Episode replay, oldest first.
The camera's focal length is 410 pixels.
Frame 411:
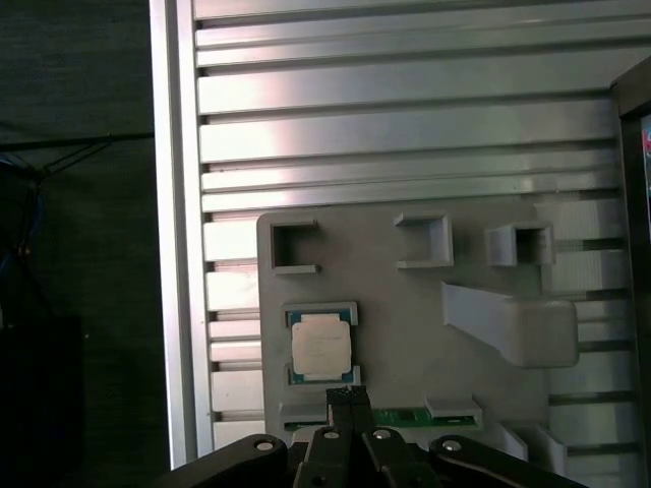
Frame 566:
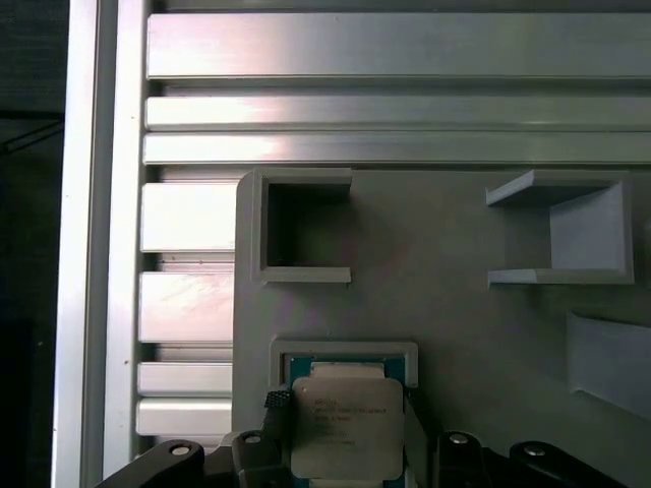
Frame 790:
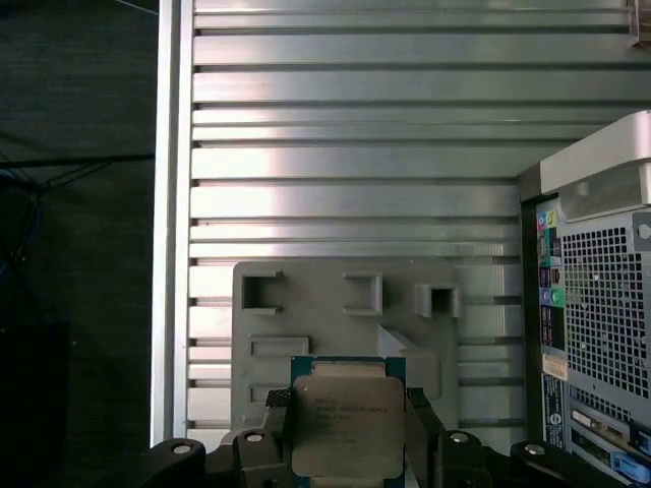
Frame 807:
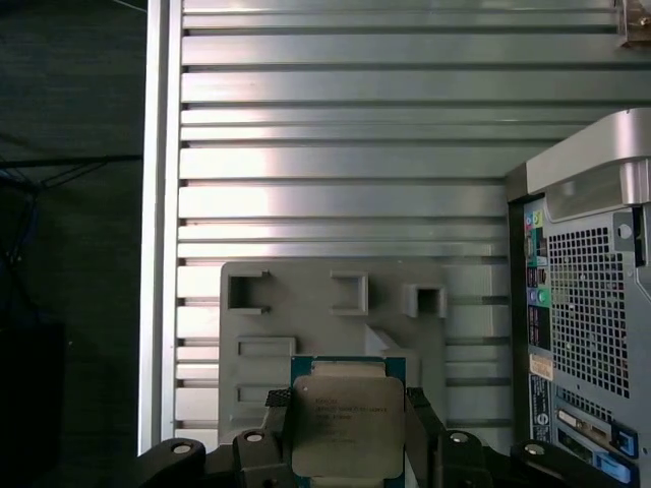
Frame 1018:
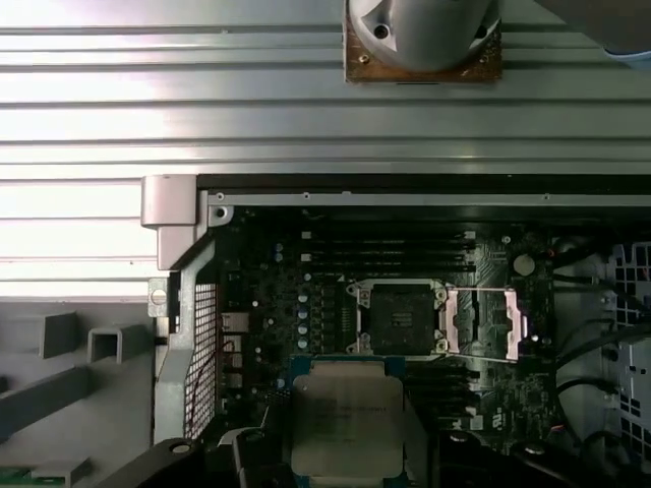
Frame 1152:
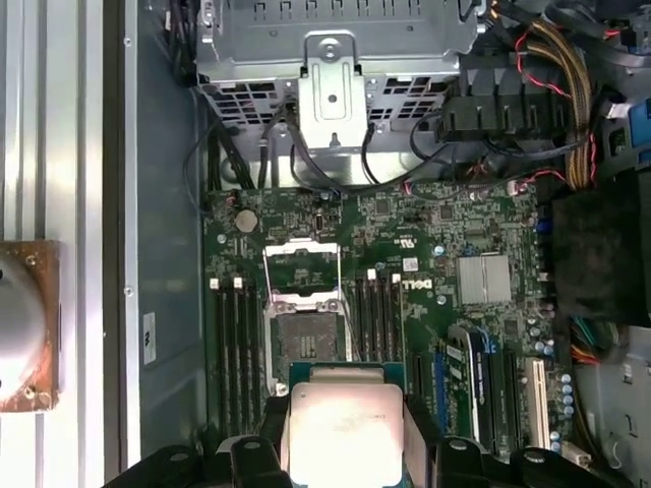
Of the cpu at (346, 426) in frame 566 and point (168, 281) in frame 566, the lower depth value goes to the cpu at (346, 426) in frame 566.
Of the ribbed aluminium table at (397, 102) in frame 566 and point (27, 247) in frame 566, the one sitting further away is point (27, 247) in frame 566.
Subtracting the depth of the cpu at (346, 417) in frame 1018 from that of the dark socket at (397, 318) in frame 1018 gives 22.1 centimeters.
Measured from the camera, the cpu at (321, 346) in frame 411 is 29.7 centimeters away.
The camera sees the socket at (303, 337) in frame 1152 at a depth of 35.6 centimeters.
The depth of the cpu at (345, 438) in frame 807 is 15.1 centimeters.
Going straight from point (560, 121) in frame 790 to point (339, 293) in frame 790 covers 28.6 centimeters.
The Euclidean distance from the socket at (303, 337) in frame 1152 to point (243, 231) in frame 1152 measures 10.7 centimeters.
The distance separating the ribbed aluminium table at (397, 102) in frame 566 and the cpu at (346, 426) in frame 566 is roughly 13.9 centimeters.
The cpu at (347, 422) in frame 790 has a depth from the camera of 15.1 centimeters.
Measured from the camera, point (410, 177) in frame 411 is 32.1 centimeters away.
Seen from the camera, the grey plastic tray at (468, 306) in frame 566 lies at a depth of 17.0 centimeters.
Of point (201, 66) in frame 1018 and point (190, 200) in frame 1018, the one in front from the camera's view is point (190, 200) in frame 1018.
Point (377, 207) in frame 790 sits 40.4 centimeters from the camera.
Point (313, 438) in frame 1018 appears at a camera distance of 15.1 centimeters.
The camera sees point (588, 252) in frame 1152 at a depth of 29.6 centimeters.
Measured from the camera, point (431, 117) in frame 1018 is 40.9 centimeters away.
